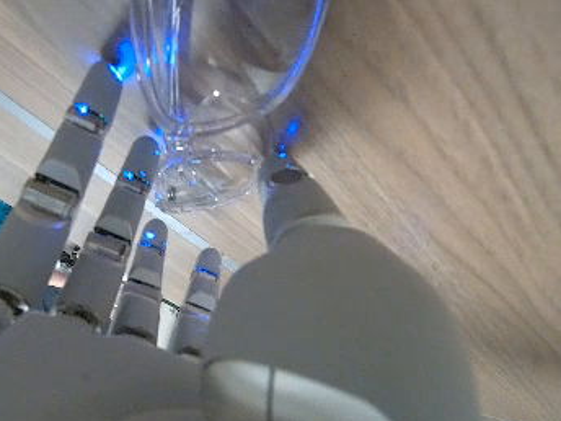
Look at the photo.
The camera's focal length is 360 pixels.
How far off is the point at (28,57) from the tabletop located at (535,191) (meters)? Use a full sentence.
The vector from the tabletop located at (535,191) to the point at (28,57) has a length of 0.187 m.
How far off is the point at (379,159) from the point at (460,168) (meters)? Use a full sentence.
The vector from the point at (460,168) to the point at (379,159) has a length of 0.023 m.
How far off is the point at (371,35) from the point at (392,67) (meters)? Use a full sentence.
The vector from the point at (392,67) to the point at (371,35) has a length of 0.011 m.
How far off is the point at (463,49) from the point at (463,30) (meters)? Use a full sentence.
The vector from the point at (463,30) to the point at (463,49) has a length of 0.005 m.
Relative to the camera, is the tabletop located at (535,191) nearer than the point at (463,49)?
no
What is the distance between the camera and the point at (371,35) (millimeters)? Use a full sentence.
Measured from the camera, the point at (371,35) is 98 mm away.
